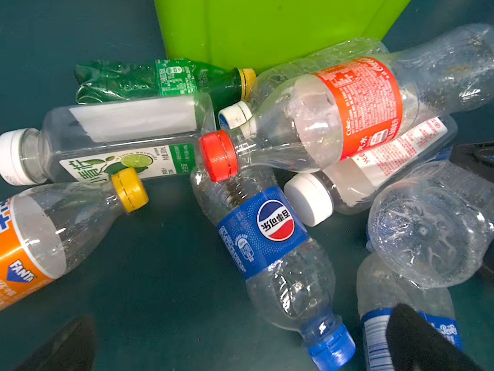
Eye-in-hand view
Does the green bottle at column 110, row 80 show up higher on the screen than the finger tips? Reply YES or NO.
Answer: YES
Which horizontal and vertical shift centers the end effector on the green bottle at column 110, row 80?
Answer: left 3.8 inches, up 1.3 inches
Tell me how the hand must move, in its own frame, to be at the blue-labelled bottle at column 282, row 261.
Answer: right 1.3 inches, down 2.0 inches, forward 2.9 inches
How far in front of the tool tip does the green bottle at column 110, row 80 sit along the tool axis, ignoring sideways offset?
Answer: around 6.7 inches
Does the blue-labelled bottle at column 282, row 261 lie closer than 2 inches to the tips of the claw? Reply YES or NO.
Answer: NO
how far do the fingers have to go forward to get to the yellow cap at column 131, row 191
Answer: around 4.5 inches
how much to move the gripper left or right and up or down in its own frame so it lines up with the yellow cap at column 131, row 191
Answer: left 2.8 inches, down 1.1 inches
